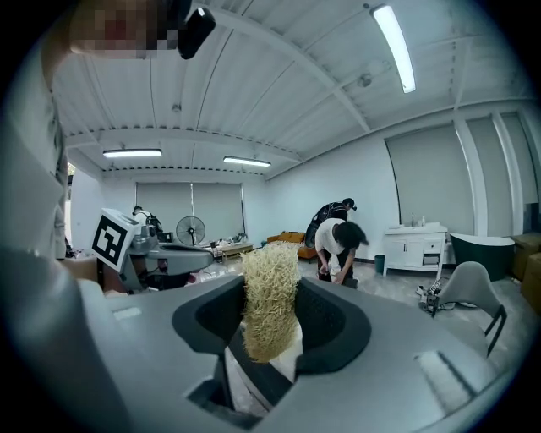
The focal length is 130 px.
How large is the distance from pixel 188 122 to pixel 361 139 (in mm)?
3343

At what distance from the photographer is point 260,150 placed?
262.0 centimetres

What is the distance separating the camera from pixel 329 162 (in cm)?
289.8

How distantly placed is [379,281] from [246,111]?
11.429ft

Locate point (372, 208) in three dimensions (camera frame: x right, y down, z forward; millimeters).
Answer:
(2042, -118, 2230)

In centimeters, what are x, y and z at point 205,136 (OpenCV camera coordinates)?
(-121.5, -140.6, 193.9)

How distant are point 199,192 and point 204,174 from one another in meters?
0.60

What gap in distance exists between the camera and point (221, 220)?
4.12m

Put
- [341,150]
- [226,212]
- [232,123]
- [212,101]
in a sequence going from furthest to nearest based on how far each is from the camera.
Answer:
1. [226,212]
2. [341,150]
3. [232,123]
4. [212,101]

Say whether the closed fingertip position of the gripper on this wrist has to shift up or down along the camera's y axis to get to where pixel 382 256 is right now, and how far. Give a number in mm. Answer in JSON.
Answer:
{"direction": "down", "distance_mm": 727}

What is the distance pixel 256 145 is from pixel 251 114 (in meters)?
0.85

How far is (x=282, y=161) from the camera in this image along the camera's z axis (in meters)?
3.84

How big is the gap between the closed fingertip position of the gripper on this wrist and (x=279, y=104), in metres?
2.24

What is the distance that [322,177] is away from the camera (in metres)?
3.11

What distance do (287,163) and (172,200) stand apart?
12.375 ft

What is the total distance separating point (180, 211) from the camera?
11.218 ft

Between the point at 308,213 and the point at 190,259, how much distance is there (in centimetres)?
359.8

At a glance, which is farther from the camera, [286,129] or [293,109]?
[286,129]

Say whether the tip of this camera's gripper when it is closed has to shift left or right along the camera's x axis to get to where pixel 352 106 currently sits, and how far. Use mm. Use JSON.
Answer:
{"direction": "right", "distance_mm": 1167}

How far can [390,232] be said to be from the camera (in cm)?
162.1

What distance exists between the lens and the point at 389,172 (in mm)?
1885

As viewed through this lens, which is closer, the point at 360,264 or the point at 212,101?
the point at 212,101

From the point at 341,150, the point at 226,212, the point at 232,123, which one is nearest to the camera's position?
the point at 232,123

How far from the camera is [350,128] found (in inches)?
82.93

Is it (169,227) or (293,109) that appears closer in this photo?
(293,109)

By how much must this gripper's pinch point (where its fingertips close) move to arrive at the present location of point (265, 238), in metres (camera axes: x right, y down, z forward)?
(-0.296, 0.885, 4.656)

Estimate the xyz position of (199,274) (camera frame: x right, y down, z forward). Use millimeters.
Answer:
(-1807, 1491, 2726)
